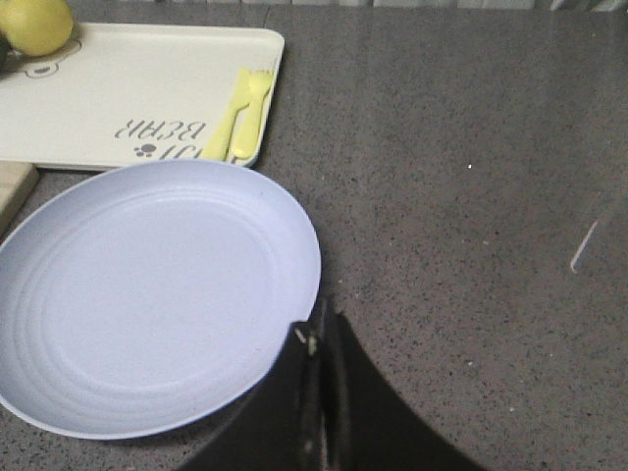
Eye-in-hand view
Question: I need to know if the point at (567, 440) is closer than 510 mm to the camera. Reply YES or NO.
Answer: YES

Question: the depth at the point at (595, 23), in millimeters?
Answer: 622 mm

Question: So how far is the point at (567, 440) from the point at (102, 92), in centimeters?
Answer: 51.1 cm

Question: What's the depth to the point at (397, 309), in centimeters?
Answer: 33.5 cm

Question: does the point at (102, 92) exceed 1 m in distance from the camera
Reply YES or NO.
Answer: NO

